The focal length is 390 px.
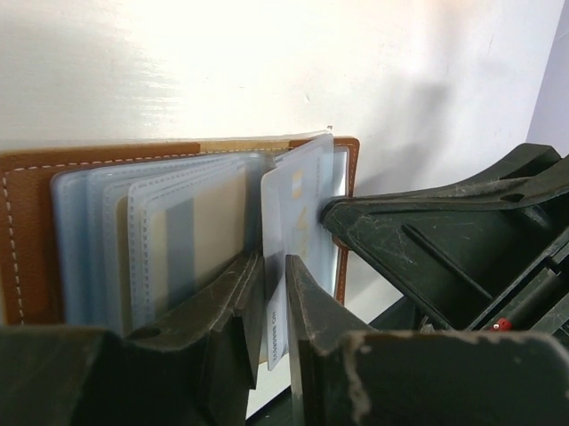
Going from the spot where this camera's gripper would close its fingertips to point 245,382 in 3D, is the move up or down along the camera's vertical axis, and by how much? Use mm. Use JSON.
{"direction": "down", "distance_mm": 32}

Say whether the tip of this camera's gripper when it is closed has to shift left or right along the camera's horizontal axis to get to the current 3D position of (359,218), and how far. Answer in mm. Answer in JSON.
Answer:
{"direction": "right", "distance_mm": 38}

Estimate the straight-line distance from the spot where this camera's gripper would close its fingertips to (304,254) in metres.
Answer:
0.027

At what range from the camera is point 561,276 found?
16.6cm

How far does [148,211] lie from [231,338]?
0.044 meters

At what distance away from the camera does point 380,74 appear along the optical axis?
0.657 feet

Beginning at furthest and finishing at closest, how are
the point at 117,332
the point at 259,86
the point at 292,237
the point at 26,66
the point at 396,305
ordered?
1. the point at 396,305
2. the point at 292,237
3. the point at 259,86
4. the point at 117,332
5. the point at 26,66

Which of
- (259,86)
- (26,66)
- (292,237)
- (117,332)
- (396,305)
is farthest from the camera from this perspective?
(396,305)

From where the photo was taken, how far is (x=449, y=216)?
0.170 m

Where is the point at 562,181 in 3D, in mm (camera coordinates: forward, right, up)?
(162, 118, 13)

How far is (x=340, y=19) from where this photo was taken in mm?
163

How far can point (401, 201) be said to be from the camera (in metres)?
0.175

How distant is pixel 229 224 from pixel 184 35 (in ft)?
0.206

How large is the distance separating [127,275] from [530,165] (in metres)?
0.190

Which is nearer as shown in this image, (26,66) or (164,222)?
(26,66)

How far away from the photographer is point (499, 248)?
17.2 centimetres

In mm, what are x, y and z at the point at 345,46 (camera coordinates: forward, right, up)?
(171, 27, 74)

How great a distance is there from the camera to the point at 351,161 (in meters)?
0.200

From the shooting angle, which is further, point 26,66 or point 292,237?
point 292,237

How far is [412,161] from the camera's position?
26.5cm

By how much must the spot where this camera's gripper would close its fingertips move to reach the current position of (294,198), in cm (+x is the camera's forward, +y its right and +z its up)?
(0.7, 0.9, 2.4)

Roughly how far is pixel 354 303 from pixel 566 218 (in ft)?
0.435

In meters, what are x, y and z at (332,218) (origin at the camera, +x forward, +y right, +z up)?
(0.174, 0.021, -0.003)

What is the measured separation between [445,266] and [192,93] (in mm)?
130

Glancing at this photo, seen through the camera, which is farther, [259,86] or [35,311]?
[259,86]

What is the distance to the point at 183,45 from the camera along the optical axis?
111 millimetres
